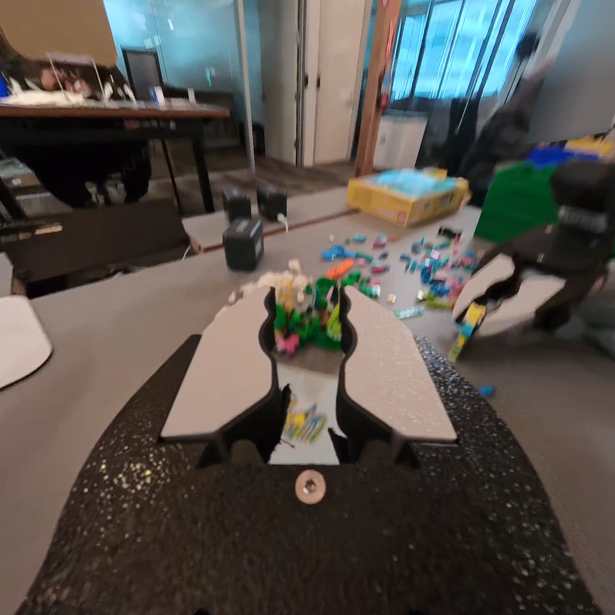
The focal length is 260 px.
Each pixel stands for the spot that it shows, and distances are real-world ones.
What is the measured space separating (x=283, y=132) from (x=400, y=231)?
4.778m

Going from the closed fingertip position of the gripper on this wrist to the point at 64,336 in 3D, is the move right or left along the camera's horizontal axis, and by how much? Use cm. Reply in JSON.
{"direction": "left", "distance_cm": 27.1}

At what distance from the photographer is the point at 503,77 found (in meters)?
4.584

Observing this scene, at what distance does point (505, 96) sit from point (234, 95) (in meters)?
4.780

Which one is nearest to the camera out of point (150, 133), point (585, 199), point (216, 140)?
point (585, 199)

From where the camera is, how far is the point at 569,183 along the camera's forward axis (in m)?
0.218

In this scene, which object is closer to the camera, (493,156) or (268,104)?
(493,156)

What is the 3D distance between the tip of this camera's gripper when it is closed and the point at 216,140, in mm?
4461

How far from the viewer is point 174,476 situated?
54 mm

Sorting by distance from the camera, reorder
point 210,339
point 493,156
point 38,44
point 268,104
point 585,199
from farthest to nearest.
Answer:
point 268,104 > point 493,156 > point 38,44 > point 585,199 > point 210,339

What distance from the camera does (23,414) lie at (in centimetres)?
21.9

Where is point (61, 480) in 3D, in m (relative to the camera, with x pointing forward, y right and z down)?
(0.184, -0.175, 0.123)

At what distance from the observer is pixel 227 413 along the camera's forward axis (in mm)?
67

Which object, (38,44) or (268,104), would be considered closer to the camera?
(38,44)

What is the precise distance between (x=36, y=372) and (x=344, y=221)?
0.560m

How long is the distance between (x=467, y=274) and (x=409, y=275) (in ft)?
0.335

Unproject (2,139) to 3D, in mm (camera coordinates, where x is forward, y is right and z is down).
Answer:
(1027, -1216, -668)

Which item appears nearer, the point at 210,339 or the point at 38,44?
the point at 210,339

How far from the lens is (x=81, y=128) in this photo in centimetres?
116.4

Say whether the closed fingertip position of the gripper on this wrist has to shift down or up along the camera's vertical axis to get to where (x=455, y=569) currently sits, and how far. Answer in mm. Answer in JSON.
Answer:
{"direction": "down", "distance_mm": 50}

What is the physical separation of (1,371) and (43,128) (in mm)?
1453

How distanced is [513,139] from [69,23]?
7.157 feet

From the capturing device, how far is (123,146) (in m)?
1.304

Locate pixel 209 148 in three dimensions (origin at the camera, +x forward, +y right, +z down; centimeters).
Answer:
(378.4, -143.0, -233.7)

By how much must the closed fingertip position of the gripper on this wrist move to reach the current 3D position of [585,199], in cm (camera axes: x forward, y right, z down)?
(8.0, 24.0, -8.4)

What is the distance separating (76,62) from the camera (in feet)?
3.467

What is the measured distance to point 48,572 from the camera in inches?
1.67
